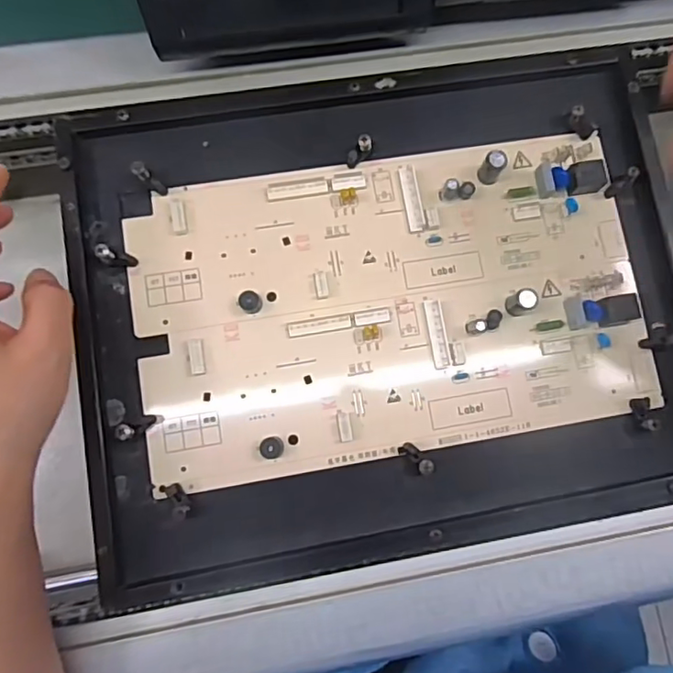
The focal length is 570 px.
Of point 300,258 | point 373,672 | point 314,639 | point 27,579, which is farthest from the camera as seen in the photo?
point 373,672

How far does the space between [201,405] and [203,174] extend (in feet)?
0.445

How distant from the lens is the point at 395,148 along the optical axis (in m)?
0.344

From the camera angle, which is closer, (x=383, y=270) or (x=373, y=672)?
(x=383, y=270)

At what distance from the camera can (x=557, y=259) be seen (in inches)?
13.16

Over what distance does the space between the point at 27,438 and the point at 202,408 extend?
9.0 centimetres

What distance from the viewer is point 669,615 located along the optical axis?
0.977 m

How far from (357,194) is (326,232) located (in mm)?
29

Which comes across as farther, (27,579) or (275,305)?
(275,305)

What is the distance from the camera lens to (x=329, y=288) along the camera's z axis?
331 millimetres

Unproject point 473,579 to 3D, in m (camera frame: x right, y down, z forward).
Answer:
(0.073, 0.127, 0.298)

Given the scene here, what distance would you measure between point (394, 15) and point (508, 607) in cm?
32.9

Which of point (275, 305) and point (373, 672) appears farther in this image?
point (373, 672)

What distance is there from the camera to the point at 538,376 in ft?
1.063

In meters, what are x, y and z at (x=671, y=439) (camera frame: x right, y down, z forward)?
(0.192, 0.058, 0.313)

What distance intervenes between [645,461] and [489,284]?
0.134m

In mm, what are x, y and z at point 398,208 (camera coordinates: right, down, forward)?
(38, -77, 339)

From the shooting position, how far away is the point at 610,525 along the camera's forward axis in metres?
0.307

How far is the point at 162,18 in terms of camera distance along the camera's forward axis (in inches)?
11.94

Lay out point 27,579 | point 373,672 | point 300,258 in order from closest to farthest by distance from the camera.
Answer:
point 27,579 → point 300,258 → point 373,672

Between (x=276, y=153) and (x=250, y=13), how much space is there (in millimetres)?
74

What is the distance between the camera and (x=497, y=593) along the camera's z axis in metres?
0.298

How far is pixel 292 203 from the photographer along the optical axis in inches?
13.36
